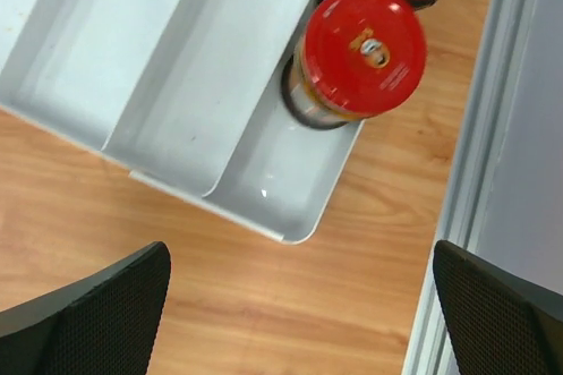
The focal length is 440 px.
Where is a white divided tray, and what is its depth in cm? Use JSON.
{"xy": [137, 40], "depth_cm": 32.9}
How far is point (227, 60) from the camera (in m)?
0.34
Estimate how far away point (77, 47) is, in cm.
32.2
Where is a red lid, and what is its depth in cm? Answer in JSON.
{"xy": [364, 48], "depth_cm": 22.2}
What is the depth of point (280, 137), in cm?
35.4
